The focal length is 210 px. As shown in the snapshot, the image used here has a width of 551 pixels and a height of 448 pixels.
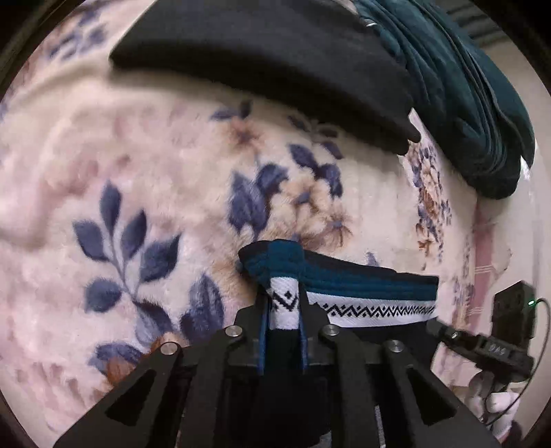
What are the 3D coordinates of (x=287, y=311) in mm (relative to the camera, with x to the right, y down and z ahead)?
(4, 39, 103)

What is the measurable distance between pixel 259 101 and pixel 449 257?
0.409 metres

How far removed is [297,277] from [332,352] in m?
0.050

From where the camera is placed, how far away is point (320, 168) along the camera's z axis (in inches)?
6.23

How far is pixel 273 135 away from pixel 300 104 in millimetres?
41

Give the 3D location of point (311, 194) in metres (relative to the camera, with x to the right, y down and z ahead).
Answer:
(0.024, -0.029, 0.152)

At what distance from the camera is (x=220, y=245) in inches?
4.59

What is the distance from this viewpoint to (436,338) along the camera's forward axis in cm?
18.9

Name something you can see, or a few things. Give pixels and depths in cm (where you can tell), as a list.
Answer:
- folded black garment (276, 62): 10.9 cm
- floral blanket (137, 154): 9.4 cm
- small knit garment (361, 286)

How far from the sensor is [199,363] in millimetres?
62

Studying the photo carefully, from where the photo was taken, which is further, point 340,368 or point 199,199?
point 199,199

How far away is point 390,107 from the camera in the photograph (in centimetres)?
16.4

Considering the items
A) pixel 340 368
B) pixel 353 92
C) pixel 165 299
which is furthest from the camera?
pixel 353 92

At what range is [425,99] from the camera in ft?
0.867

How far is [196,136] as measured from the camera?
4.41 inches

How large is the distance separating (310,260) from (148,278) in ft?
0.321

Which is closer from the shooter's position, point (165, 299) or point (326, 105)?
point (165, 299)

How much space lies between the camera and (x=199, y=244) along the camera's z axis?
11.0cm
